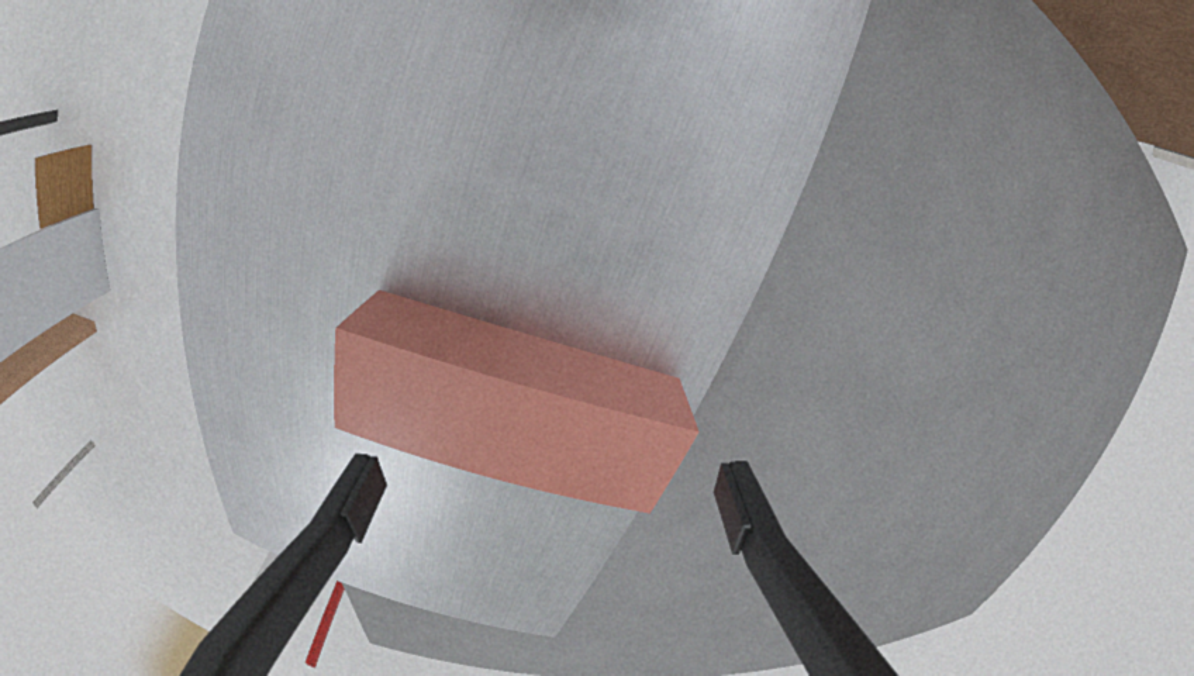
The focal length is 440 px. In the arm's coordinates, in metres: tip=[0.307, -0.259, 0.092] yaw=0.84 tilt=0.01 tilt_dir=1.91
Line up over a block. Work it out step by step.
Block: pixel (508, 404)
Going straight down, the gripper lands at: (562, 308)
Error right in the picture ≈ -0.022 m
Error up in the picture ≈ -0.026 m
Picture right, in the arm's axes = (cos(yaw), sin(yaw)) = (cos(0.84), sin(0.84)) = (0.667, 0.745)
Picture up, in the arm's axes = (-sin(yaw), cos(yaw)) = (-0.745, 0.667)
Move = error right * picture right + error up * picture up = -0.022 * (0.667, 0.745) + (-0.026) * (-0.745, 0.667) = (0.005, -0.034) m
Target = tip + move = (0.307, -0.259) + (0.005, -0.034) = (0.312, -0.293) m
Distance to move = sqrt(0.005^2 + (-0.034)^2) = 0.034 m
Lined up before moving (within 0.02 m)? 0.034 >= 0.02, so no
